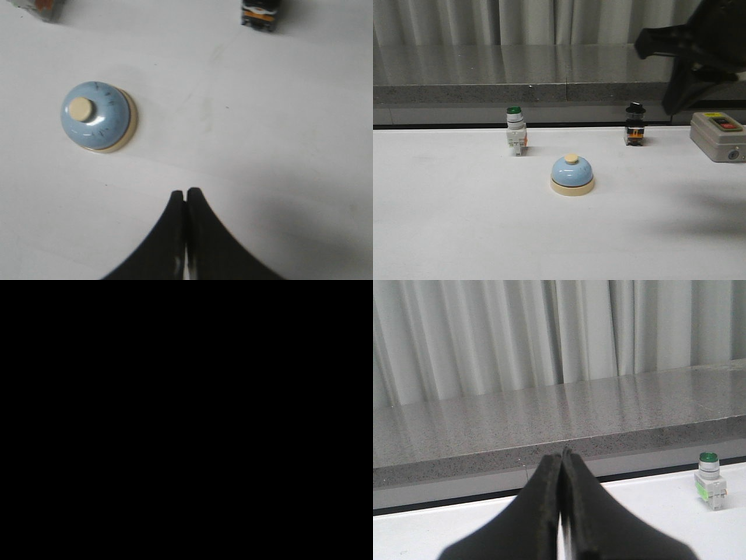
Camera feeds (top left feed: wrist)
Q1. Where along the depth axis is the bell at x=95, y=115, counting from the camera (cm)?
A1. Roughly 23.6 centimeters.

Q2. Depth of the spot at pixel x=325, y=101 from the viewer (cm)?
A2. I'd estimate 25.0 centimeters.

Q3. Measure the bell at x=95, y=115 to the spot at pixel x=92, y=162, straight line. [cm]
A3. Estimated: 5.5 centimeters.

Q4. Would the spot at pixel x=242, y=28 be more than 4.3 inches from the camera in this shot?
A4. Yes.

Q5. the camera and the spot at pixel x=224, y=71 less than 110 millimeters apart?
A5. No.

